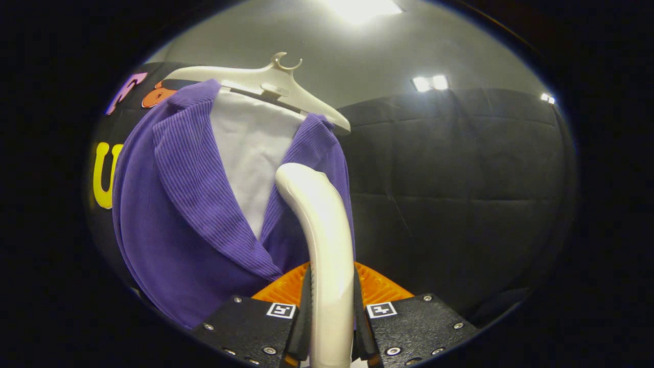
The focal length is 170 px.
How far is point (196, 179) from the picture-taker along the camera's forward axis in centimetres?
11.1

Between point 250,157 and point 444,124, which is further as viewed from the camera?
point 444,124

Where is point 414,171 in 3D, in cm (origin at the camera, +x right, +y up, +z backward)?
(33.1, 8.8, -60.9)

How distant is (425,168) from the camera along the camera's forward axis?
1.892 feet

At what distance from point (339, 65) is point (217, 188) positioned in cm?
232.3

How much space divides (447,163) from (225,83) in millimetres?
698

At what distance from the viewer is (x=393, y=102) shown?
727 mm

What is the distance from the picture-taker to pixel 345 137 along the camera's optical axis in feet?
2.985

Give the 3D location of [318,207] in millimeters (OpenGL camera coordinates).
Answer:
(-10, -15, -133)

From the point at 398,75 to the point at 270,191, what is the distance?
250.2 cm

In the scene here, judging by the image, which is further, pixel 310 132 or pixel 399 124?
pixel 399 124

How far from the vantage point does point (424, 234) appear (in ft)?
1.765

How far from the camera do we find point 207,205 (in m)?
0.116

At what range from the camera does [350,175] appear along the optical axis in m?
0.823

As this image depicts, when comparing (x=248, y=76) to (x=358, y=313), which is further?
(x=248, y=76)

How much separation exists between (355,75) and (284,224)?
7.519 ft

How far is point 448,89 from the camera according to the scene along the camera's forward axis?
50.1 centimetres

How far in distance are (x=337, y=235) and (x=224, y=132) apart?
17.5cm

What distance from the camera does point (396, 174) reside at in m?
0.659

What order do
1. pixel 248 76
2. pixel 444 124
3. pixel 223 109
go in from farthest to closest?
pixel 444 124
pixel 248 76
pixel 223 109

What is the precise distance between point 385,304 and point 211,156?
189 mm

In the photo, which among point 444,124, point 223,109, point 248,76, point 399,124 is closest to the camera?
point 223,109

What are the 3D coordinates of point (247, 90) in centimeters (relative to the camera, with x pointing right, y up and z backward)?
(-12.1, 16.6, -17.6)
